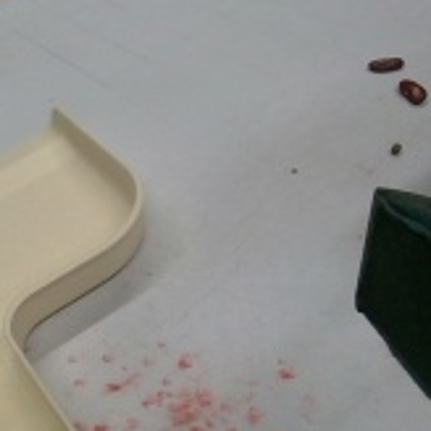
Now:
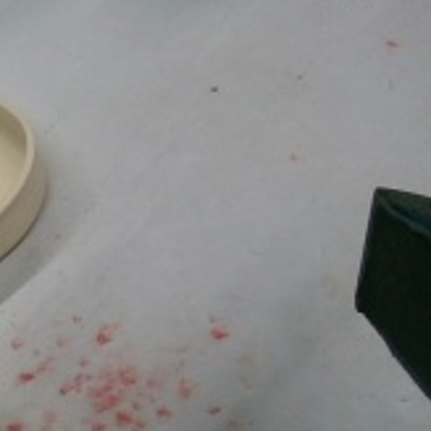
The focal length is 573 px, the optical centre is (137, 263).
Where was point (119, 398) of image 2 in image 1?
[195, 415]
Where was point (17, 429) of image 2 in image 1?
[102, 430]
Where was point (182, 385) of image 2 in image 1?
[251, 412]
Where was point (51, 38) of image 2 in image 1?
[153, 108]
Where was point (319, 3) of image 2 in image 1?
[391, 112]
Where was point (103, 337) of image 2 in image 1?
[184, 363]
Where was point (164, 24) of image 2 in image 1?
[253, 111]
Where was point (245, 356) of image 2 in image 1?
[308, 395]
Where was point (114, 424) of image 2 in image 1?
out of view
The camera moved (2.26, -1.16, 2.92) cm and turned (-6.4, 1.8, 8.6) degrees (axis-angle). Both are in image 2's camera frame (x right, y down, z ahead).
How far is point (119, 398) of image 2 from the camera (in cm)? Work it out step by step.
In image 1: (195, 415)
Lens distortion: small
Without the rotation = (195, 415) rotated by (6.4, -1.8, -8.6) degrees = (193, 339)
Shift in x = 193 - 119 = 74 px
Pixels from centre = 193 - 137 = 56 px
Depth = (focal length × move right - pixels from centre × move ahead) / shift = (573 × 2.26 - 56 × 2.92) / 74 = (1294.98 - 163.52) / 74 = 1131.46 / 74 = 15.3 cm
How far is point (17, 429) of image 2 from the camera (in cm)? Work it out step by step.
In image 1: (102, 430)
Lens distortion: small
Without the rotation = (102, 430) rotated by (6.4, -1.8, -8.6) degrees = (105, 367)
Shift in x = 105 - 17 = 88 px
Pixels from centre = 105 - 137 = -32 px
Depth = (focal length × move right - pixels from centre × move ahead) / shift = (573 × 2.26 - (-32) × 2.92) / 88 = (1294.98 - (-93.44)) / 88 = 1388.42 / 88 = 15.8 cm
